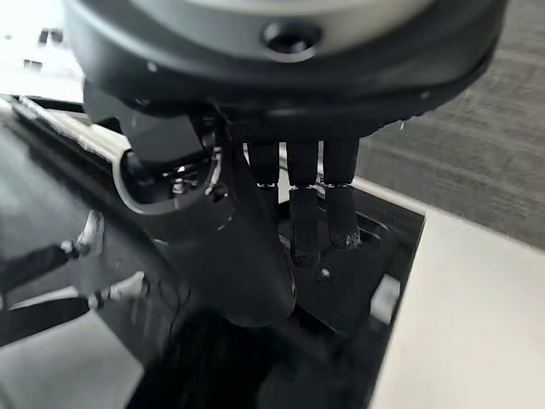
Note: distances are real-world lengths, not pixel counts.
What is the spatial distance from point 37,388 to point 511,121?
2.560ft

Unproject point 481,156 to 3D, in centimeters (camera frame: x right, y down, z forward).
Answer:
(46.3, -12.4, 56.4)

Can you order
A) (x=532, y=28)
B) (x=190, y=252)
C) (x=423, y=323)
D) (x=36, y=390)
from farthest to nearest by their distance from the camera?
(x=532, y=28), (x=423, y=323), (x=36, y=390), (x=190, y=252)

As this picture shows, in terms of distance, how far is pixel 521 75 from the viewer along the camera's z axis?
1.685ft

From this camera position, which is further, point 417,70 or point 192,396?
point 192,396

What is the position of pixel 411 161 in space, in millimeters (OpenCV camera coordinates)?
(349, -127, 638)

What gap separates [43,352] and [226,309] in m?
0.115

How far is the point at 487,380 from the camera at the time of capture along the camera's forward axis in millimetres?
136

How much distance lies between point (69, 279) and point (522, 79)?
79.2cm

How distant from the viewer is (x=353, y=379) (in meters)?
0.132

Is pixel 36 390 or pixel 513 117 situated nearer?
pixel 36 390

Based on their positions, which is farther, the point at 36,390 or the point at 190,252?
the point at 36,390

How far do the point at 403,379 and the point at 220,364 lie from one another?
94mm

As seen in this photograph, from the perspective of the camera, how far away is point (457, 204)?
1.986 ft

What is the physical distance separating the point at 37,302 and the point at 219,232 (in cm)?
15.3

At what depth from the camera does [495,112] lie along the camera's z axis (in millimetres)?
540

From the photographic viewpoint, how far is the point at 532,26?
491 mm

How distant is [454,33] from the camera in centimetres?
4.2

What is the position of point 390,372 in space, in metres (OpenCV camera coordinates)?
(0.062, 0.084, 0.134)

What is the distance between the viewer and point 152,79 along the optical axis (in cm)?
4.5

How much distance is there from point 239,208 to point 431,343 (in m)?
0.155

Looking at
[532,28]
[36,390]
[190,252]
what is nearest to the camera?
[190,252]

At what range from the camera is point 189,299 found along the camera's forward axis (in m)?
0.158
